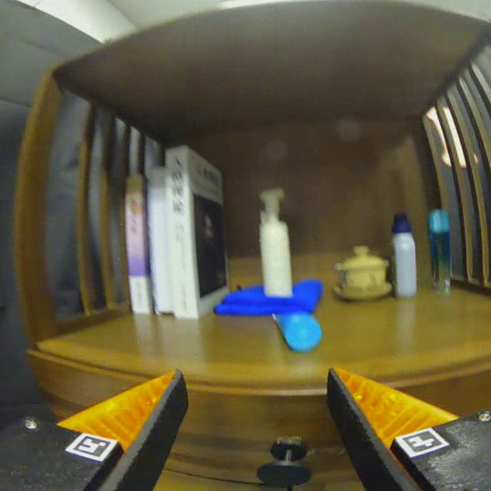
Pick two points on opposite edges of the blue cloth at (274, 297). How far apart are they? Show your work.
Real span: about 13.8 cm
Edge pixels: (222, 301), (321, 295)
Apparent span = sqrt((321 - 222)^2 + (301 - 295)^2) = 99 px
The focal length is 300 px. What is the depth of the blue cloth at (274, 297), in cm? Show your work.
Depth = focal length * real span / apparent span = 300 * 13.8 / 99 = 41.8 cm
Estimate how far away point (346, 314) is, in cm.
34.6
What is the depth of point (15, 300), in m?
0.679
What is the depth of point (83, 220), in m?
0.337
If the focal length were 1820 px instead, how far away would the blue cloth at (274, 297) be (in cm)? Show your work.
Depth = focal length * real span / apparent span = 1820 * 13.8 / 99 = 253.7 cm
